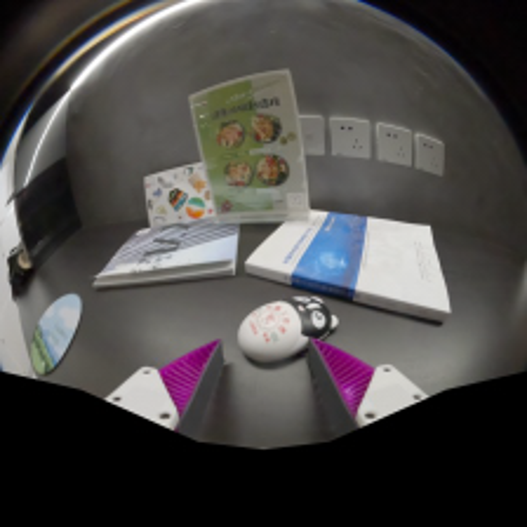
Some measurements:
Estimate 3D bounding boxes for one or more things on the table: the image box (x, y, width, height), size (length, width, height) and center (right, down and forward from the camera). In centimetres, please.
- white panda figurine: [238, 296, 101, 66]; [9.2, 4.2, 5.1]; [2.4, 6.7, 18.7] cm

